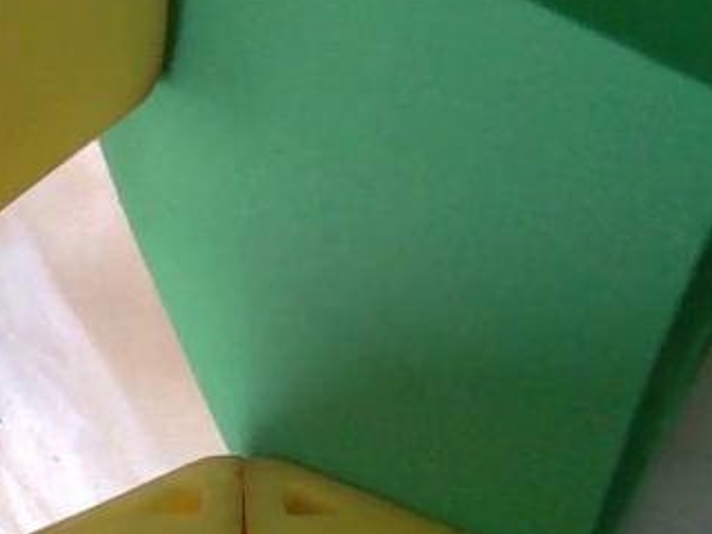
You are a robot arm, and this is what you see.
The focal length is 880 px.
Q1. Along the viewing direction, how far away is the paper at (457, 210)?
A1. 7.1 cm

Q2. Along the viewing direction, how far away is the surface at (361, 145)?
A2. 7.4 cm

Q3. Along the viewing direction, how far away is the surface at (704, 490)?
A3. 6.8 cm

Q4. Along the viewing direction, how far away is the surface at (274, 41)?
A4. 7.6 cm

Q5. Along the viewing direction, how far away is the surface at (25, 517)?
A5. 15.0 cm

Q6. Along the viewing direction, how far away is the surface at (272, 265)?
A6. 8.4 cm

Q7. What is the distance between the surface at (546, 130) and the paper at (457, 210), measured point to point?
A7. 1.0 cm

